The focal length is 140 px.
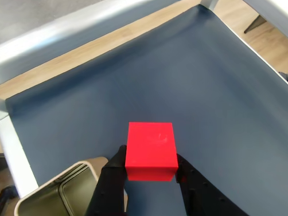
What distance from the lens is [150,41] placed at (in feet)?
0.905

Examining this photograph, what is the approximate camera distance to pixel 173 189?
0.695ft

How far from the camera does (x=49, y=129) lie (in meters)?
0.221

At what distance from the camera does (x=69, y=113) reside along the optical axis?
228mm

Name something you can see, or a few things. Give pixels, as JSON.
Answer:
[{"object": "container", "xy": [44, 212]}, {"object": "red cube", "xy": [151, 149]}]

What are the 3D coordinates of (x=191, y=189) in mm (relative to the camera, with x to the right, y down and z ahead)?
(27, 46, 81)

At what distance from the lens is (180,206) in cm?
20.9

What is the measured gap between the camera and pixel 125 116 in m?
0.231

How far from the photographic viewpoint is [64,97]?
0.233m

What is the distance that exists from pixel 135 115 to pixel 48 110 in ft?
0.463

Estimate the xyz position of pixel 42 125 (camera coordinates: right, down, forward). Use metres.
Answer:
(-0.161, 0.028, 0.223)

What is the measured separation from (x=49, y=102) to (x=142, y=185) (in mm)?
198

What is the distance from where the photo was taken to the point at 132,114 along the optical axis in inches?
9.14
